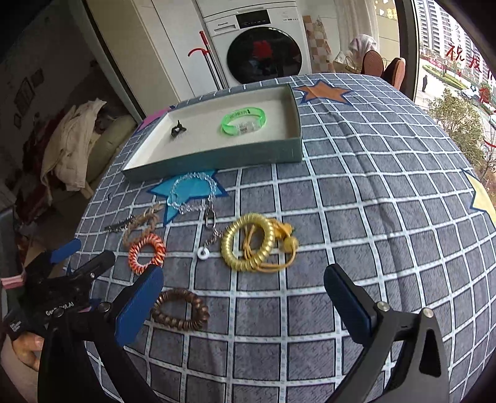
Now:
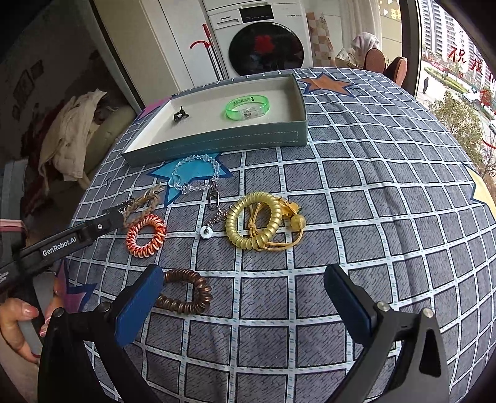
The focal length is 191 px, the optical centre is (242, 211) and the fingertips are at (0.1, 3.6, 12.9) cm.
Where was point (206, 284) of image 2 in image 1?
[203, 303]
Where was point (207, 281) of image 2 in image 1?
[204, 300]
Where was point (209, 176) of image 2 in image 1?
[206, 195]
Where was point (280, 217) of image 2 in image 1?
[272, 239]
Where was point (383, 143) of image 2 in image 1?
[380, 155]
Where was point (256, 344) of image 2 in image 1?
[250, 358]
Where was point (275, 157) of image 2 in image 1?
[270, 176]
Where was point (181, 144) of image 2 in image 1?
[179, 162]
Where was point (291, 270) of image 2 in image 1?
[283, 291]
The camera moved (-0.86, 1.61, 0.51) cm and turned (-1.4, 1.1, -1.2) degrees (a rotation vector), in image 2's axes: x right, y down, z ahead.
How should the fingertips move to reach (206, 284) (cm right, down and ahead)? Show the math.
Same point in image 1: (203, 303)
Lens distortion: too large to triangulate
Depth ~ 15.1 cm
Right of the camera ~ -3.0 cm
Down from the camera ~ 6.1 cm
From the fingertips = (right, down, depth) - fingertips = (-3.0, 6.1, 15.1) - (0.1, 3.6, 12.9) = (-3.1, 2.5, 2.2) cm
Between the fingers? no
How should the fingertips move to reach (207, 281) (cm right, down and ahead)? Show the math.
Same point in image 1: (204, 300)
Lens distortion: too large to triangulate
Depth ~ 15.2 cm
Right of the camera ~ -3.0 cm
Down from the camera ~ 5.9 cm
From the fingertips = (right, down, depth) - fingertips = (-3.0, 5.9, 15.2) - (0.1, 3.6, 12.9) = (-3.1, 2.3, 2.3) cm
Between the fingers? no
